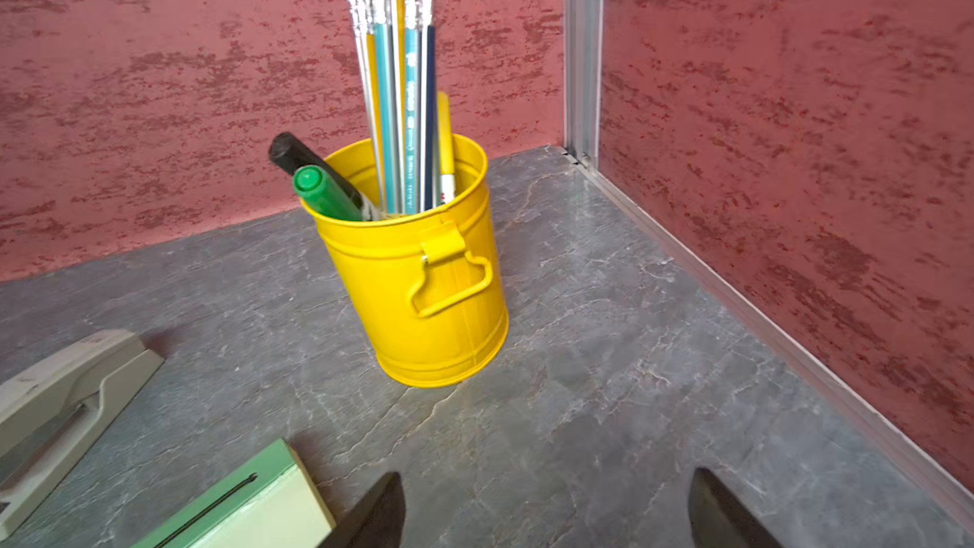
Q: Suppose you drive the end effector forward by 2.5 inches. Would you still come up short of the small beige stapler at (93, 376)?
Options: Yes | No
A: Yes
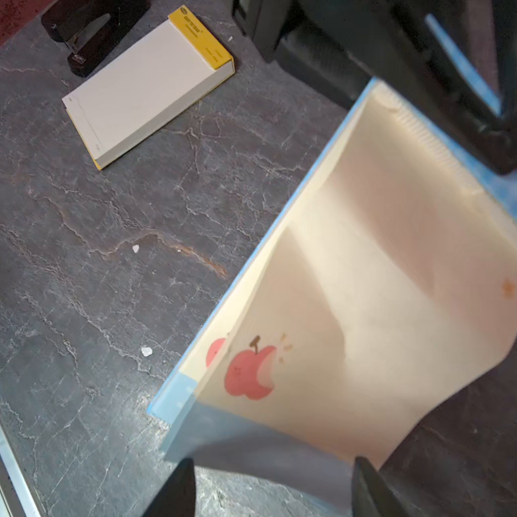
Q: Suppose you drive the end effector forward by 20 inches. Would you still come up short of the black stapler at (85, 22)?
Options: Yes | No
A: No
